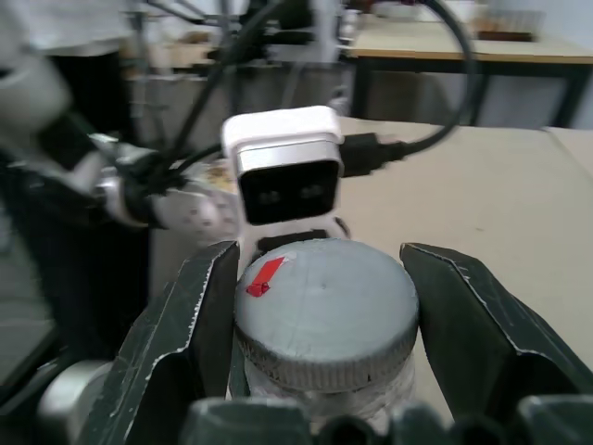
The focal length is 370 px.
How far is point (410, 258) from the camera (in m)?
0.101
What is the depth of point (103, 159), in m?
0.284
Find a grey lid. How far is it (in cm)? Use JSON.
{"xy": [332, 326], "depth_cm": 7.9}
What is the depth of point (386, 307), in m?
0.083
